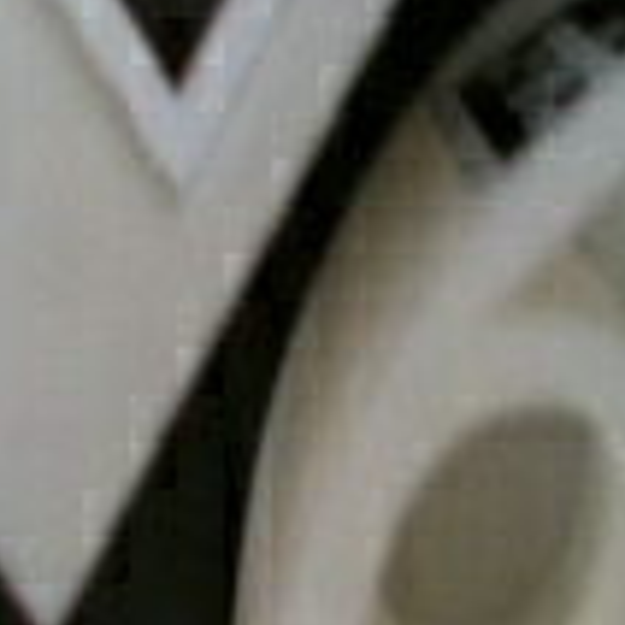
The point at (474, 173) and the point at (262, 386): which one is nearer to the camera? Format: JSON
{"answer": "point at (474, 173)"}
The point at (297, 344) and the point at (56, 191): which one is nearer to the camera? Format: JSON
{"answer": "point at (56, 191)"}
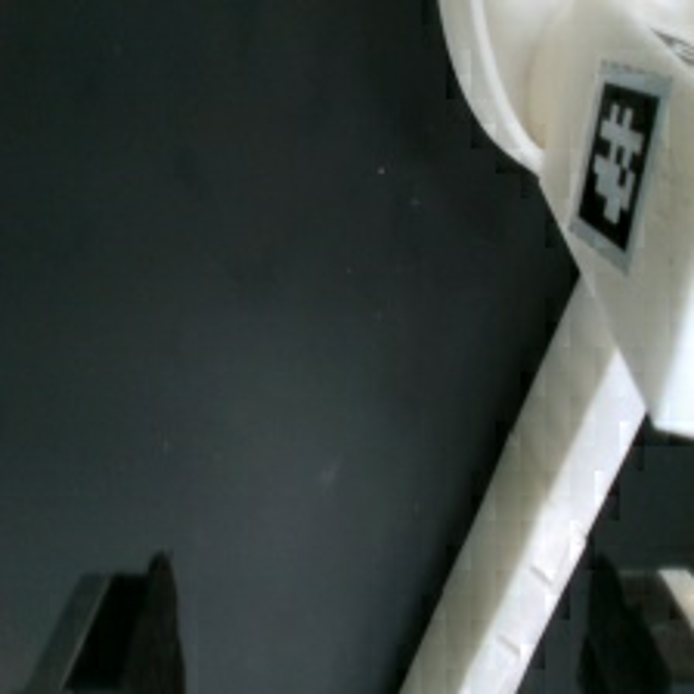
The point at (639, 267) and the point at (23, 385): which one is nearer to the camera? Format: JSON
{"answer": "point at (639, 267)"}
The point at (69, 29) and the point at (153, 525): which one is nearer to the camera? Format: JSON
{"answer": "point at (69, 29)"}
